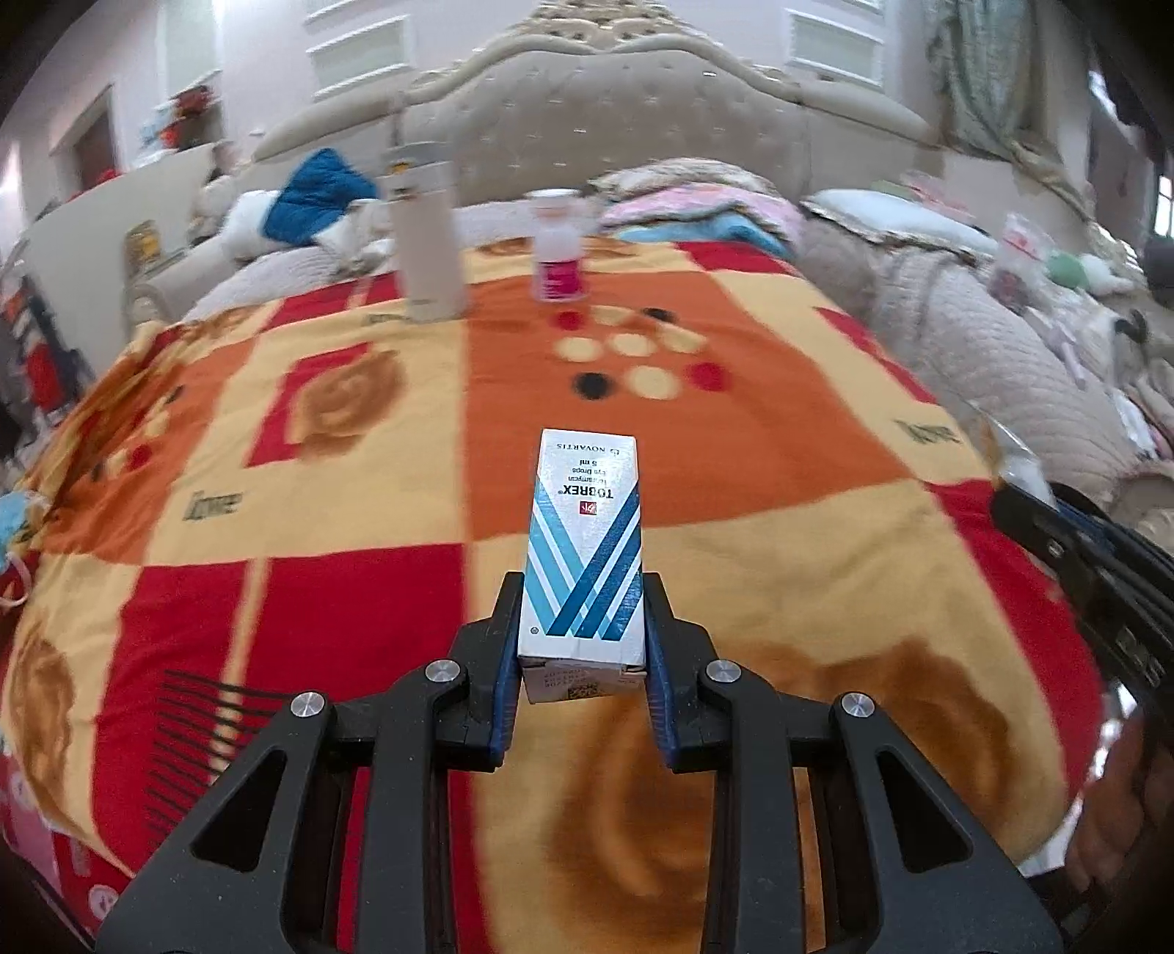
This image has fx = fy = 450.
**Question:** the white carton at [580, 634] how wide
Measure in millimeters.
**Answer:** 27 mm

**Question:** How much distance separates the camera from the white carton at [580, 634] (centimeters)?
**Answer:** 9 cm

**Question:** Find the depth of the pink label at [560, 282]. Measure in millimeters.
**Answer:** 390 mm

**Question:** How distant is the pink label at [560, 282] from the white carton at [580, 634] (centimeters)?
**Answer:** 37 cm

